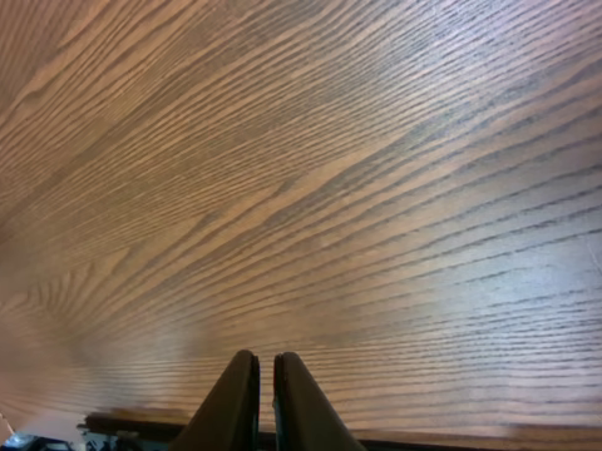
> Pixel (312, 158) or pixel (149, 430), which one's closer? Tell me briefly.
The nearer one is pixel (312, 158).
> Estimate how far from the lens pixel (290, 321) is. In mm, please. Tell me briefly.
I'd say 300 millimetres.
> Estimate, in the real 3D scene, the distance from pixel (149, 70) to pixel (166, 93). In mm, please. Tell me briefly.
Approximately 19 millimetres.
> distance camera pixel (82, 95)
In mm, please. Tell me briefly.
Around 303 millimetres.
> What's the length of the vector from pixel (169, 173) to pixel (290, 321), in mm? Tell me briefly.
Best guess: 141 millimetres.
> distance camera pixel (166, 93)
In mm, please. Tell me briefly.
266 millimetres or so.
